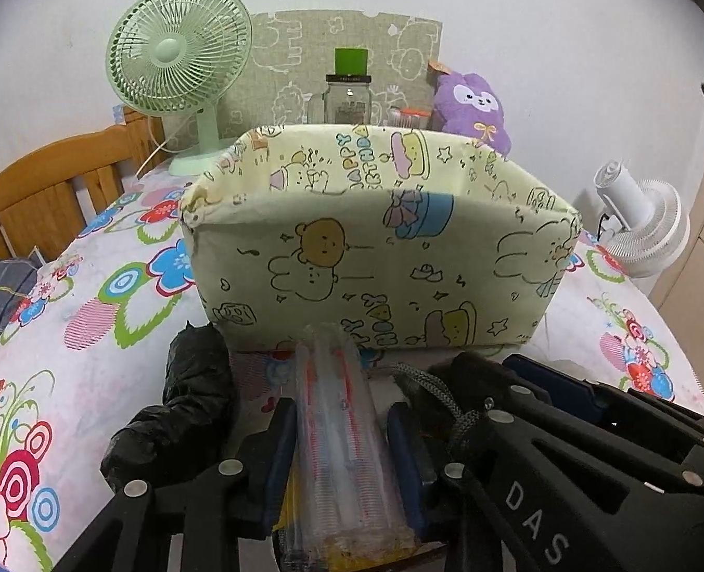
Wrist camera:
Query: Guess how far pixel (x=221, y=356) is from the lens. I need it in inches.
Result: about 5.7 in
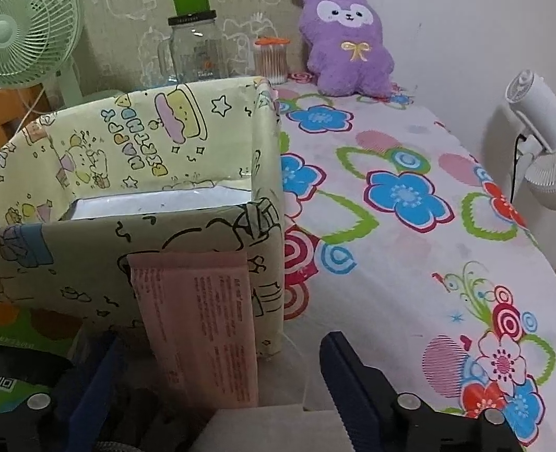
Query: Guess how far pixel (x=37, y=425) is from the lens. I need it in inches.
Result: about 2.0 in
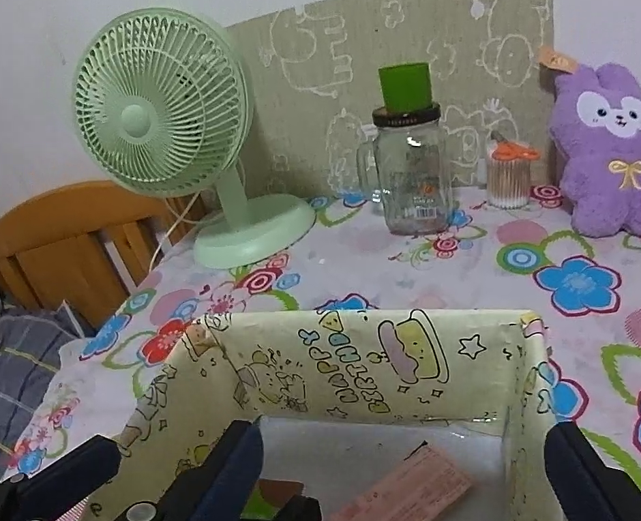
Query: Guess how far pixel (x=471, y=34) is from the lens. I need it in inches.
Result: about 17.8 in
